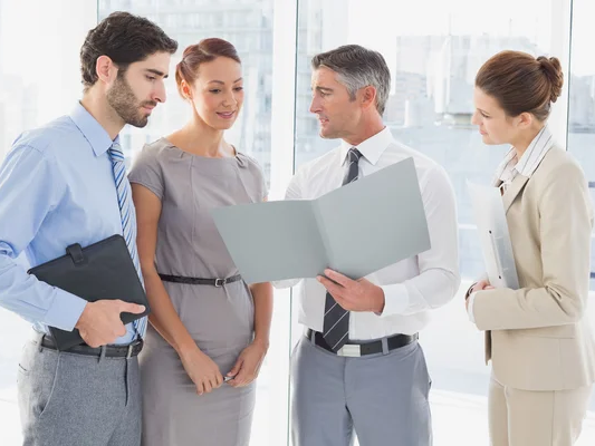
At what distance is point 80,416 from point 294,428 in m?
0.64

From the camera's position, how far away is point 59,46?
378 centimetres

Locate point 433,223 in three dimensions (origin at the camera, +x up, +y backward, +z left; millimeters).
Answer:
(-2, -2091, -376)

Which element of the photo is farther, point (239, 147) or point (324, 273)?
point (239, 147)

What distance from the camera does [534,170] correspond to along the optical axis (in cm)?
197

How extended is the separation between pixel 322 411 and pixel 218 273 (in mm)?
494

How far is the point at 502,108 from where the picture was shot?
2.01m

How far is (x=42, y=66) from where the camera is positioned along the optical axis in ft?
13.0

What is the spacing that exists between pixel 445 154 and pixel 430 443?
129 centimetres

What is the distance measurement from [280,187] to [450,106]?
79 cm

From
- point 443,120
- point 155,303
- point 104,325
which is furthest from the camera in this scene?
point 443,120

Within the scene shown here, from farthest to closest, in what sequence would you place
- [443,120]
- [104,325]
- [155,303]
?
[443,120]
[155,303]
[104,325]

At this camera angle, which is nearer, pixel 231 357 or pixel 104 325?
pixel 104 325

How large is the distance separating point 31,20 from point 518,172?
9.67 ft

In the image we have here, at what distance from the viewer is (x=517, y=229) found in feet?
6.56

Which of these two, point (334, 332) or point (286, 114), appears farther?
point (286, 114)

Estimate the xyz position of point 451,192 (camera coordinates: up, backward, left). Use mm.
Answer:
(87, -2142, -436)

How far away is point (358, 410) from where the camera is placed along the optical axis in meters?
2.08

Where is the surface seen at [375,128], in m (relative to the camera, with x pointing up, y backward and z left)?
(0.28, -2.23, -0.23)

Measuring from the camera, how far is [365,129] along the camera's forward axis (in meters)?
2.22

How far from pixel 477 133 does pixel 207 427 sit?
61.6 inches

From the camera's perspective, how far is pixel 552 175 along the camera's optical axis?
1.90 meters

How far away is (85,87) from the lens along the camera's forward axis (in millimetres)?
2008
